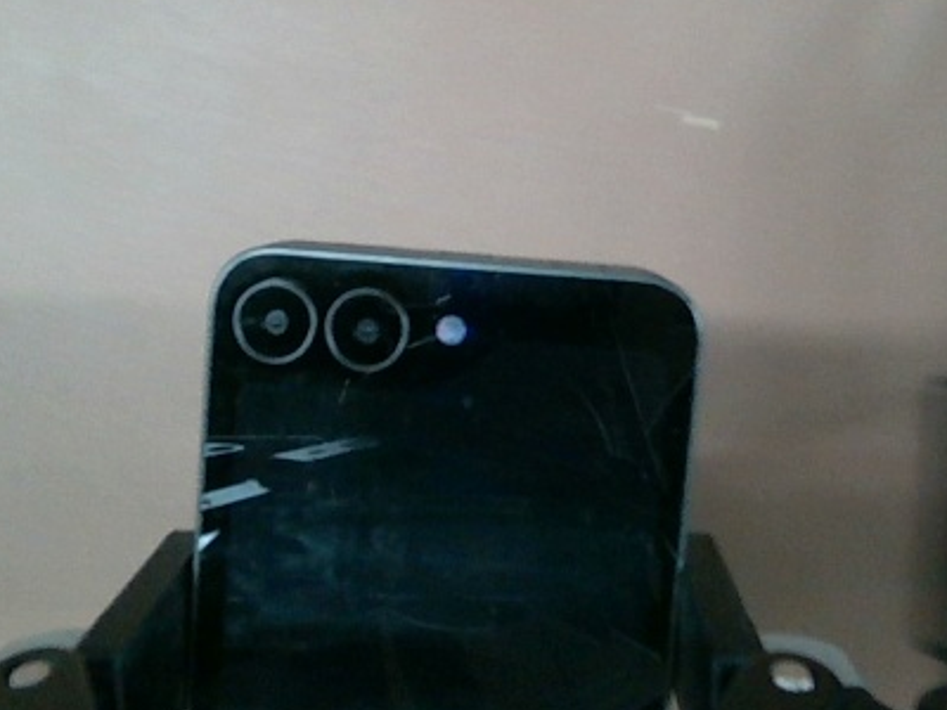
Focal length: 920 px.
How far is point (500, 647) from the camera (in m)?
0.14
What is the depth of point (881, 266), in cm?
29.2
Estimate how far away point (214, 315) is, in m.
0.14
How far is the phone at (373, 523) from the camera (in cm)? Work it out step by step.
Real span: about 7.3 cm
Edges: (200, 511), (679, 545)
Span in the image = sqrt((679 - 200)^2 + (545 - 511)^2) = 480 px
Depth = focal length * real span / span in the image = 920 * 7.3 / 480 = 14.0 cm
